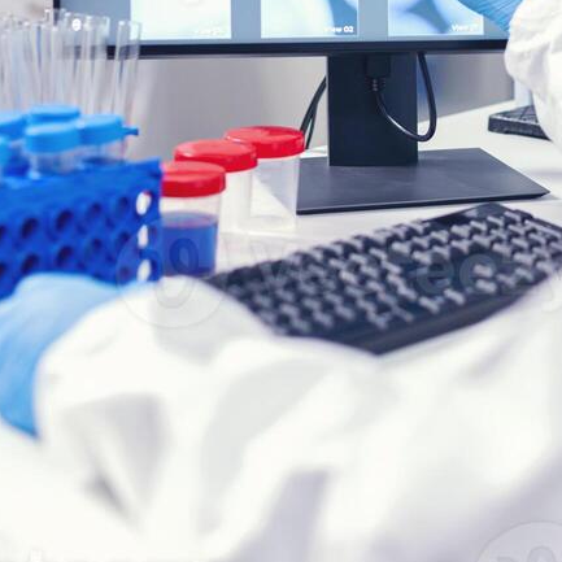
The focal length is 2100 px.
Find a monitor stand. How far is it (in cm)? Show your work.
Location: (393, 155)
Endpoints: (329, 121), (539, 196)
Size in pixels = √((539 − 329)² + (196 − 121)²) = 223 px
Physical size ≈ 19.3 cm
Distance from the camera = focal length × physical size ÷ size in pixels = 2100 × 19.3 ÷ 223 = 181.7 cm
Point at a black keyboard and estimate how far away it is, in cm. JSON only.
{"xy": [406, 278], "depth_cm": 142.9}
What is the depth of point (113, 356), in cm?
116.3
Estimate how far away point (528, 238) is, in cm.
152.3
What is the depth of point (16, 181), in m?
1.363
